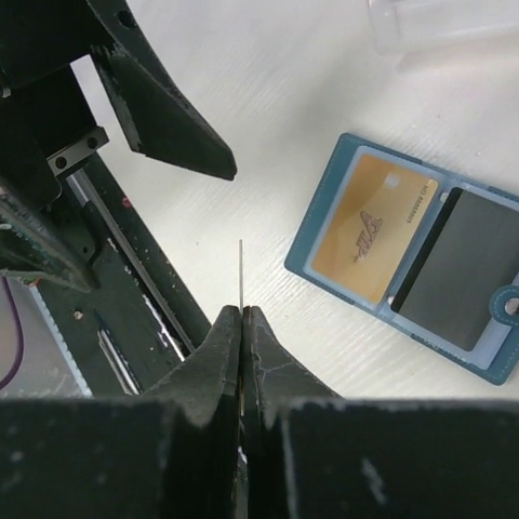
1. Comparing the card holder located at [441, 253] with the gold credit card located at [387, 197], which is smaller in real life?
the gold credit card
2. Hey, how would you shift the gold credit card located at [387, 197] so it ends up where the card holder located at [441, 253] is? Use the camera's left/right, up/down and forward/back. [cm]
right by 2.8 cm, down by 3.6 cm and back by 1.7 cm
